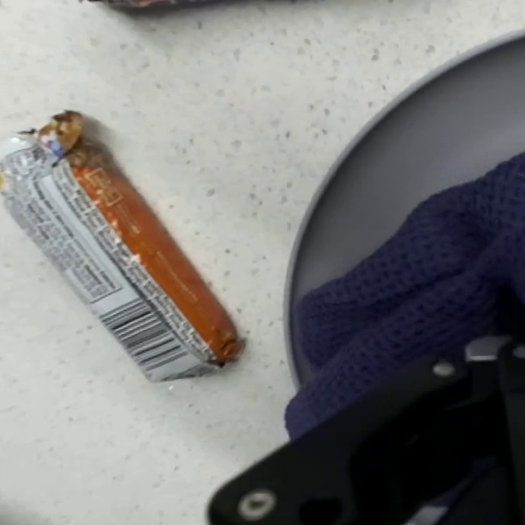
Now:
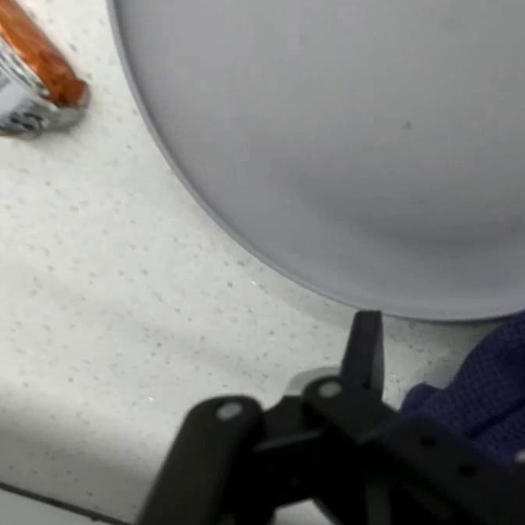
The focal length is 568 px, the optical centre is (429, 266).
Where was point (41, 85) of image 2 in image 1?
[212, 355]
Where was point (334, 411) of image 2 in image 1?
on the gripper
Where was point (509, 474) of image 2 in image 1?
on the gripper
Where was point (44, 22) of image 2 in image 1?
[218, 289]
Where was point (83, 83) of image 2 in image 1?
[242, 340]
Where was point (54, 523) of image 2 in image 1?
out of view
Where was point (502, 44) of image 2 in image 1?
out of view
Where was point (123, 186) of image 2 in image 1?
[257, 415]
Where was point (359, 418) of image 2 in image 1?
on the gripper
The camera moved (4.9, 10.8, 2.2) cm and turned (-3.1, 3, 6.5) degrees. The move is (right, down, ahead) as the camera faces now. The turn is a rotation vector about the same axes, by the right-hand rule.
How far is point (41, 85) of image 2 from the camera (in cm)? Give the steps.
Same point in image 1: (212, 355)
Lens distortion: small
Without the rotation = (212, 355) rotated by (3.1, -3, -6.5) degrees = (189, 351)
Shift in y = 351 - 85 = 266 px
Pixels from centre = 351 - 266 = 85 px
Depth = (focal length * move down - pixels from centre * move ahead) / shift = (568 * 10.8 - 85 * 2.2) / 266 = (6134.4 - 187) / 266 = 5947.4 / 266 = 22.4 cm
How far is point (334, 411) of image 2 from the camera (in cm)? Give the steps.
Same point in image 1: it moves with the camera, so can't triangulate
Depth by eye ≈ 10.4 cm
